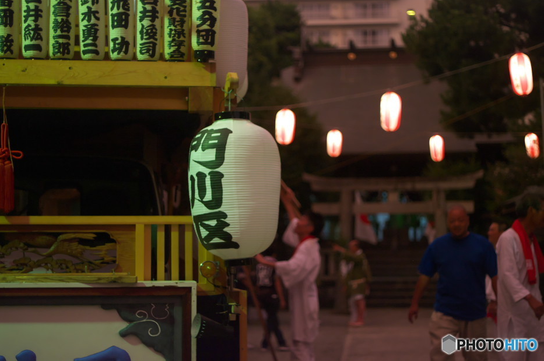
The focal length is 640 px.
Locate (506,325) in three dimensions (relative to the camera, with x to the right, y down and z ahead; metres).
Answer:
(2.04, 1.26, 5.57)

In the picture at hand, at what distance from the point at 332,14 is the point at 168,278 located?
53070mm

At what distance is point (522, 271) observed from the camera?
553cm

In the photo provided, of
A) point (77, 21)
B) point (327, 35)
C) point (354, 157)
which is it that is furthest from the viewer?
point (327, 35)

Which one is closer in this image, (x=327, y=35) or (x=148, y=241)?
(x=148, y=241)

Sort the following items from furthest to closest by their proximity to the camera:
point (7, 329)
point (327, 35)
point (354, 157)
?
point (327, 35) > point (354, 157) > point (7, 329)

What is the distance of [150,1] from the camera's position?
464 cm

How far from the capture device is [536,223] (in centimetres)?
571

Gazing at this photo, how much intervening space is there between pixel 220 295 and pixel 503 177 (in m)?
11.4

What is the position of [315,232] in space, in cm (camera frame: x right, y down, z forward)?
(49, 58, 722)

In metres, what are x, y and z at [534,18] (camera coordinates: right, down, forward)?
(6.21, -3.82, 15.13)

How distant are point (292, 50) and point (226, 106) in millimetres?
20256

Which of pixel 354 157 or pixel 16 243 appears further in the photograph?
pixel 354 157

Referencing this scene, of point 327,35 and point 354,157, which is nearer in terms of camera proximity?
point 354,157

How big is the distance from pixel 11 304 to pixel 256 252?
1.60 m

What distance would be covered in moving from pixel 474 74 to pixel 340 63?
10656 millimetres

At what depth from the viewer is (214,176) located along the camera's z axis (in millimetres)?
4121

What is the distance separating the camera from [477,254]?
17.9ft

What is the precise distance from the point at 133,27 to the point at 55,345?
2308mm

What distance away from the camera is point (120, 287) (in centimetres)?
416

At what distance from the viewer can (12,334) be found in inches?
160

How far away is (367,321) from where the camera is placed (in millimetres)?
13877

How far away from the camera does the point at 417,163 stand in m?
22.4
